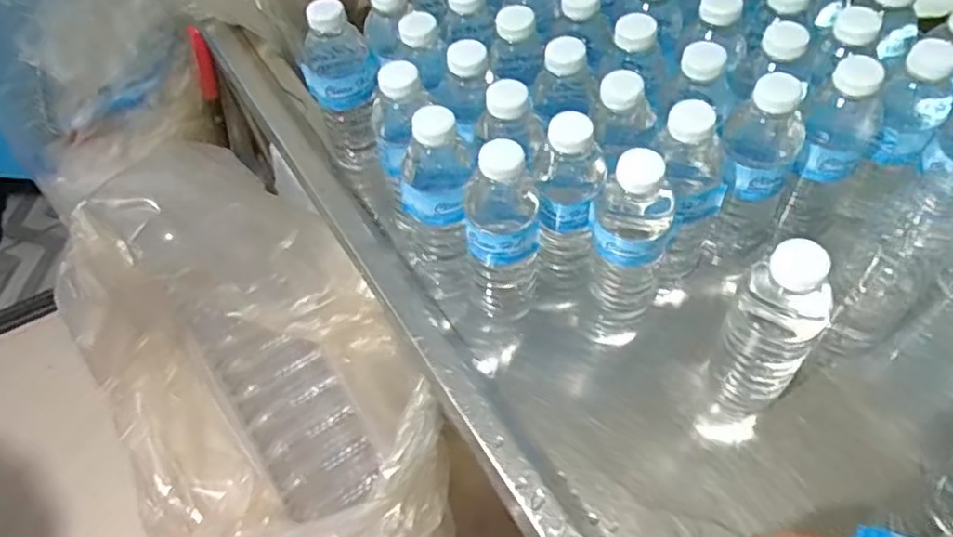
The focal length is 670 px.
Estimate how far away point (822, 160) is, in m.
0.519
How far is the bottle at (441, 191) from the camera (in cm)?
55.6
